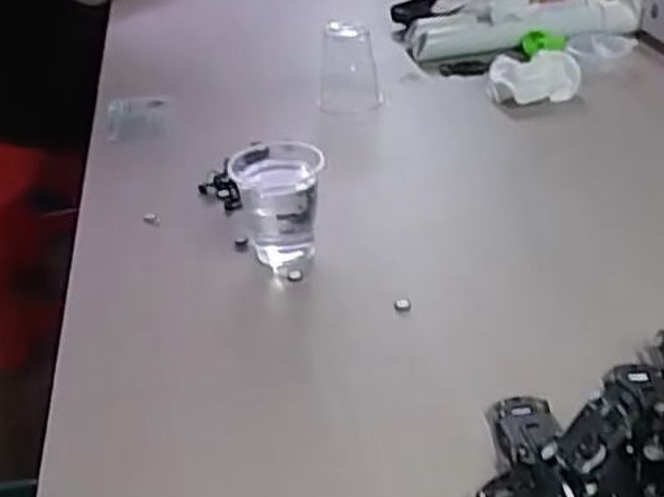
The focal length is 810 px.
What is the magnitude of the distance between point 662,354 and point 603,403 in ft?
0.32

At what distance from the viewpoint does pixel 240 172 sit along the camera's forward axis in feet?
1.96

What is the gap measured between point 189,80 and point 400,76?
24.4 cm

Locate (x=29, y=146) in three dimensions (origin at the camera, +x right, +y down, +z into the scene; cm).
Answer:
(-53.1, -17.8, 142.3)

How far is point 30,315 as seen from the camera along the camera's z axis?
66.03 inches

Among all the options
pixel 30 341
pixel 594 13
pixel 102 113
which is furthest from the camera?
pixel 30 341

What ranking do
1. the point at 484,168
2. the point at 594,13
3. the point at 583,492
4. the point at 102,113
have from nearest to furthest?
the point at 583,492, the point at 484,168, the point at 102,113, the point at 594,13

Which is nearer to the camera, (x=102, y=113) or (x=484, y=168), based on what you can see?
(x=484, y=168)

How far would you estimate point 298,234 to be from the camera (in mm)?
600

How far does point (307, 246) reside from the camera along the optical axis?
1.963 feet

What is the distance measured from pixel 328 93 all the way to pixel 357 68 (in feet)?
0.12

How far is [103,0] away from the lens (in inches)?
46.15

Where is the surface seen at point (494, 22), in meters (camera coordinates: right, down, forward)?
(0.171, -0.239, 0.881)

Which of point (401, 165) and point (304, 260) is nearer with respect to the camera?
point (304, 260)

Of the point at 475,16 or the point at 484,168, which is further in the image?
the point at 475,16

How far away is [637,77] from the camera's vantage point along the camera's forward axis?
2.642ft

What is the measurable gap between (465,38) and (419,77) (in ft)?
0.26

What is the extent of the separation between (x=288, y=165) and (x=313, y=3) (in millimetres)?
581

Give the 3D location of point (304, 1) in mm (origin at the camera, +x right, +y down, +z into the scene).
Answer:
(-39, -331, 1112)

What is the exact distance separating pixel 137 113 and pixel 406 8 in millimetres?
337

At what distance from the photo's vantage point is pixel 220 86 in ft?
2.98

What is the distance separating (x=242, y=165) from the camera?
0.59 m

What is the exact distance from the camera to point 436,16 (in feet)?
2.97
